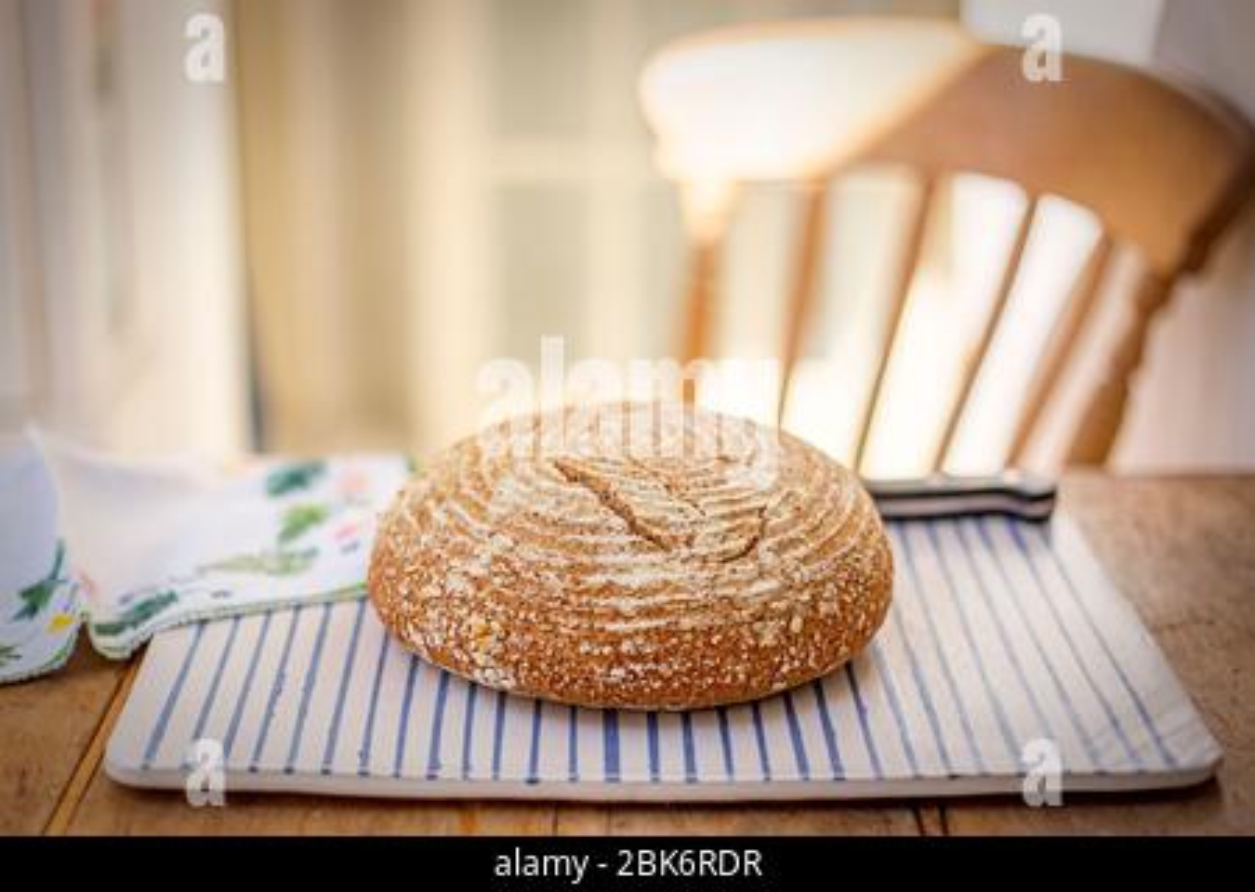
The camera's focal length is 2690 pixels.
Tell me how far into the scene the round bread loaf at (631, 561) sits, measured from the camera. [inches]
Approximately 42.0 in.
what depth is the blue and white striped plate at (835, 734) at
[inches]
It's about 41.9 in away.
